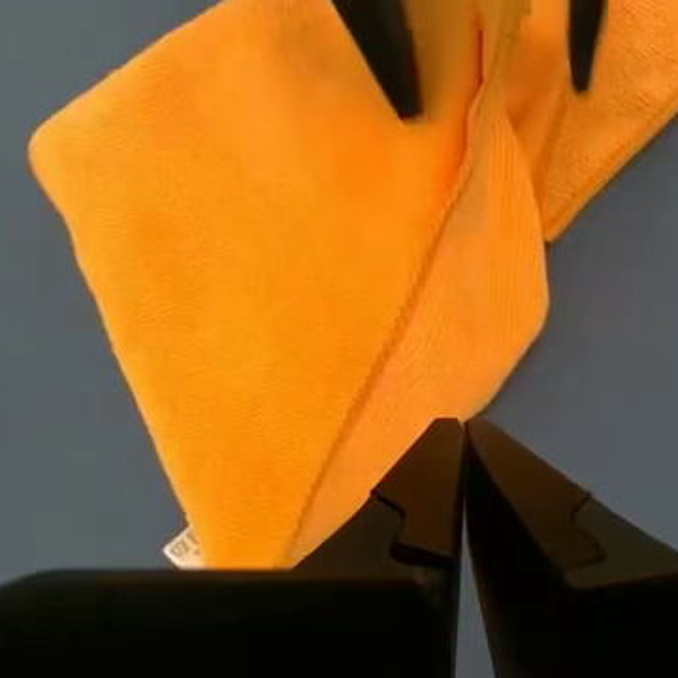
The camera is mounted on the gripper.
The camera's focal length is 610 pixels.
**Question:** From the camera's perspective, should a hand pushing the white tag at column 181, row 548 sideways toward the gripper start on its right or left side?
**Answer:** left

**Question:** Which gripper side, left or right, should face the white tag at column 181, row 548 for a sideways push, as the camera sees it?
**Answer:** left

